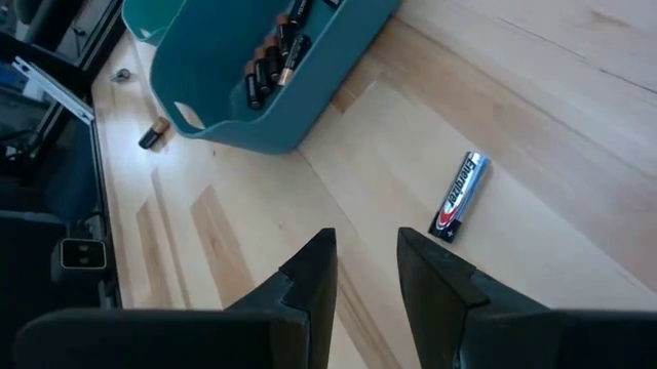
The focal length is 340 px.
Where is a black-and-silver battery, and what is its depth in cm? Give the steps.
Pixel: (448, 219)
Edge pixels: (449, 190), (471, 201)
Apparent size = sqrt((471 - 449)^2 + (201 - 190)^2) = 25 px
True size: about 1.2 cm
Depth = focal length * true size / apparent size = 340 * 1.2 / 25 = 16.3 cm
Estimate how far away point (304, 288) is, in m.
0.067
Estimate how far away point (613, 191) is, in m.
0.146
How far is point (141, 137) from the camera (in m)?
0.448
